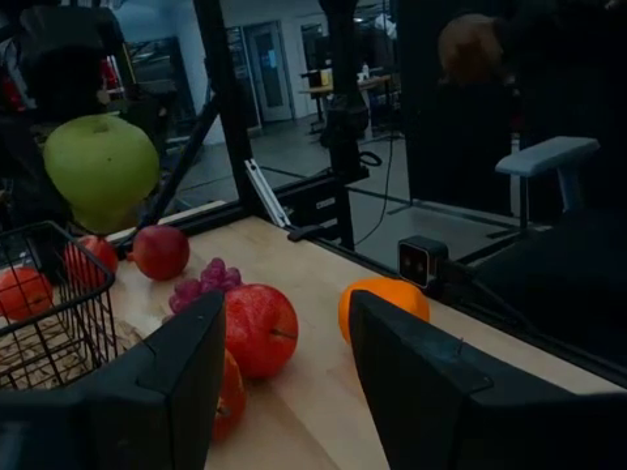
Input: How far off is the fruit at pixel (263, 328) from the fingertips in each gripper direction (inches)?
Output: Shift 0.2 in left, 5.4 in down and 8.4 in forward.
